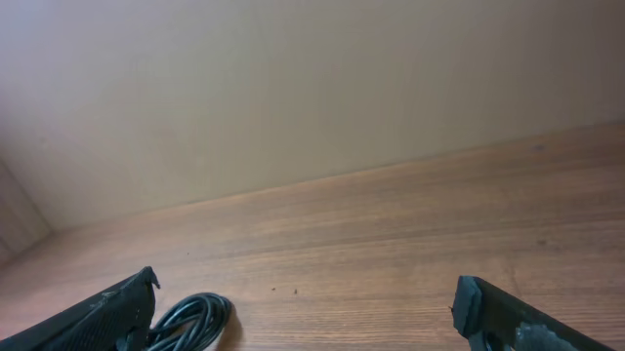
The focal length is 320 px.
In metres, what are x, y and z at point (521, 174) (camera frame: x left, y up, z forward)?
(-0.306, 0.001, 0.453)

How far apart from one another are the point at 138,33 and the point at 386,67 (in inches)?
18.79

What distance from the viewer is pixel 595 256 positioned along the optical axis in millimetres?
297

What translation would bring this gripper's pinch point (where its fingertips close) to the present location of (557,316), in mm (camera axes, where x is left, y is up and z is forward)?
(-205, -82, 164)

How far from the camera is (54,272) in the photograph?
0.654 m

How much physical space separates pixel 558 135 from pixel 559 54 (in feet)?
0.423

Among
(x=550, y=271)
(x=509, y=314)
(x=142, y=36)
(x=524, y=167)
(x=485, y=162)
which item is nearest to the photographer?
(x=509, y=314)

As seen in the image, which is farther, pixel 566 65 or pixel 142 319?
pixel 566 65

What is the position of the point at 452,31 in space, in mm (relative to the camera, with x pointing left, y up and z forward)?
(-227, 227, 498)

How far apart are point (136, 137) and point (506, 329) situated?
795mm

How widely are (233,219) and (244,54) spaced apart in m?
0.314

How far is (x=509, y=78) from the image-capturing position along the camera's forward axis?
1.674 ft

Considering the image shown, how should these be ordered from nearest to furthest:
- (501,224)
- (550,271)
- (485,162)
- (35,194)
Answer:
1. (550,271)
2. (501,224)
3. (485,162)
4. (35,194)

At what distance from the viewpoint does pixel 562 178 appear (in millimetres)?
415

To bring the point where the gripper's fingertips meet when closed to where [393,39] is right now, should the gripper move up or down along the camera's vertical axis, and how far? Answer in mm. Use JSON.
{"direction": "up", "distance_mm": 258}

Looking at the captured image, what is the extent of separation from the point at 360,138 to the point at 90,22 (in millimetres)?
580

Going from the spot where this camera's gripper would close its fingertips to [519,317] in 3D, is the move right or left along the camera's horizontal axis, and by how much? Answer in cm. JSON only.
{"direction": "right", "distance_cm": 4.6}

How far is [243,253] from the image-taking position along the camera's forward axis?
49.5 cm

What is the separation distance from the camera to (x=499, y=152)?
528 mm

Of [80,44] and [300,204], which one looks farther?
[80,44]

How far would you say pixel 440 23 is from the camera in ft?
1.628

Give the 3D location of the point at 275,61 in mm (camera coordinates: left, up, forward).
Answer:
(61, 207, 578)

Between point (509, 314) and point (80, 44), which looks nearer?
point (509, 314)

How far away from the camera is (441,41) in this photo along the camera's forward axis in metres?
0.507

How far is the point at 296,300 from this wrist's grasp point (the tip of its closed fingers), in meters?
0.296

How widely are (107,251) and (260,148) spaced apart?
39.4 centimetres

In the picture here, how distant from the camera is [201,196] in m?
0.758
